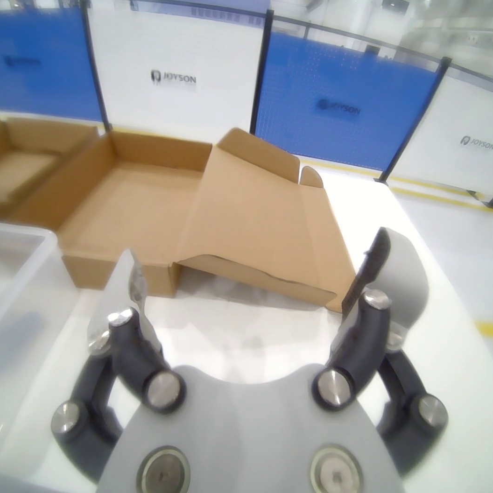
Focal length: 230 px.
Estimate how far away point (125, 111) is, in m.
2.186
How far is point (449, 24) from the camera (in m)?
1.584
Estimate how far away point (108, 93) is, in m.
2.070
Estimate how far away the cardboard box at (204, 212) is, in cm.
36.6
